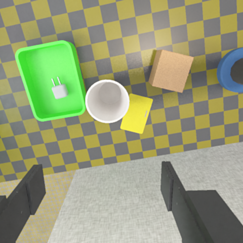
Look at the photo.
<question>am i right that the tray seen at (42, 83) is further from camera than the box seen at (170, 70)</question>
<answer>Yep</answer>
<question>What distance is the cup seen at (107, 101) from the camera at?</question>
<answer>45.4 cm</answer>
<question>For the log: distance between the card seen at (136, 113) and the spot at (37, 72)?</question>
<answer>23.5 cm</answer>
